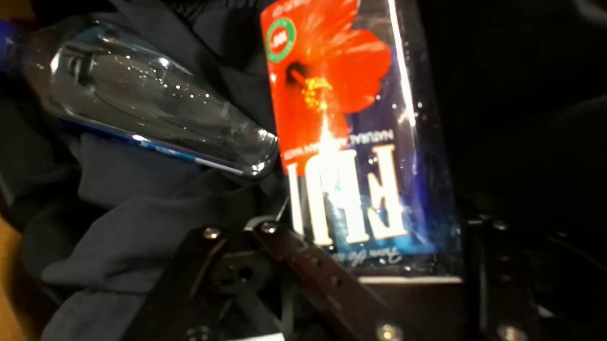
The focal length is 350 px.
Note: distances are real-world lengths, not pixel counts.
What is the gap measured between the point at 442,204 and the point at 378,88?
0.048m

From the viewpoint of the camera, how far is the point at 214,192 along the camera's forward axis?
0.651 ft

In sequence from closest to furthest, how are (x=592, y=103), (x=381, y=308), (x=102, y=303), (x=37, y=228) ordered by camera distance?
1. (x=381, y=308)
2. (x=592, y=103)
3. (x=102, y=303)
4. (x=37, y=228)

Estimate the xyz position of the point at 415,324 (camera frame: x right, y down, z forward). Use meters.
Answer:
(0.026, 0.036, 0.083)

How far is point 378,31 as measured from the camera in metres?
0.122

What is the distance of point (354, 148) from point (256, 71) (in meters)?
0.095

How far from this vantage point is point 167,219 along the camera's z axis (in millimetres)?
169

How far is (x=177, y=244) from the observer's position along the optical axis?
0.552 ft

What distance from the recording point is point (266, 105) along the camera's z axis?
0.640ft

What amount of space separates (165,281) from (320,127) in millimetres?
72

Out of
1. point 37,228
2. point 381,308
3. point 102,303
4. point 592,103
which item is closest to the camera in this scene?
point 381,308

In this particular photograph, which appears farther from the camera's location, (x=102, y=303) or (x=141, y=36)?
(x=141, y=36)

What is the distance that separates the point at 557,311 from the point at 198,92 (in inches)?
7.52

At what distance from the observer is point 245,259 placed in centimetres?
11.0

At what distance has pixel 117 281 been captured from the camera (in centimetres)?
16.2

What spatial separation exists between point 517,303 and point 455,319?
1.4cm

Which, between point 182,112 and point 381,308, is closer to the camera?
point 381,308

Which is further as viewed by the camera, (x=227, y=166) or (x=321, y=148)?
(x=227, y=166)

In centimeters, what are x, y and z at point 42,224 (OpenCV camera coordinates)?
(-14.1, 2.9, 18.6)

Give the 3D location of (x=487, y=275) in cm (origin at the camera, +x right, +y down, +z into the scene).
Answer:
(4.7, 2.7, 9.0)

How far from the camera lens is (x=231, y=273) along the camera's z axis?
10.2cm

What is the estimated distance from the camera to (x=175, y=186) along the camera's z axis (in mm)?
196
